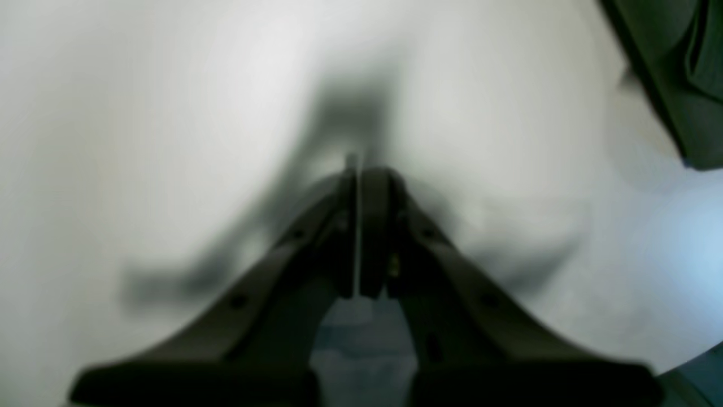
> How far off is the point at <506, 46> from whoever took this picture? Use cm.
10.0 cm
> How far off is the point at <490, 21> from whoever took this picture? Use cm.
9.7 cm
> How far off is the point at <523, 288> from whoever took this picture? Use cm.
14.2 cm
